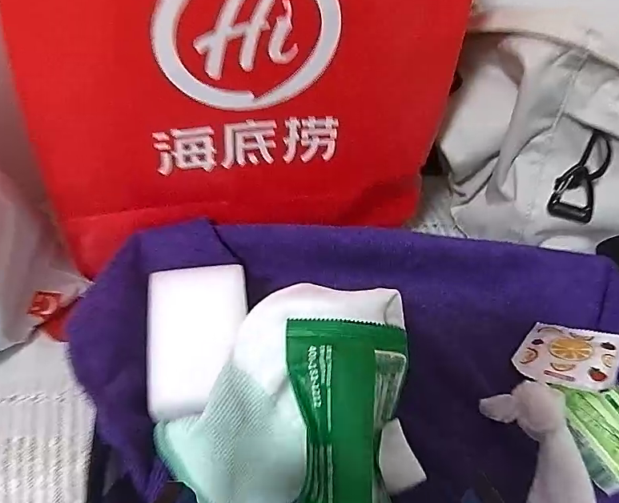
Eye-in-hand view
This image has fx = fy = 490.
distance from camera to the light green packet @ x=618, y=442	8.5 in
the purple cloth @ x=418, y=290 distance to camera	12.0 in
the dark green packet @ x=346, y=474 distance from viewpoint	7.2 in
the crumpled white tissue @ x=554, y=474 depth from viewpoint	8.2 in
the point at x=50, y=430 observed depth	8.9 in
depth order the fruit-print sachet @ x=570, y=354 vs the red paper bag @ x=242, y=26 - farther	The fruit-print sachet
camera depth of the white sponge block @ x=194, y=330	9.1 in
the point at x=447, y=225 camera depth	14.7 in
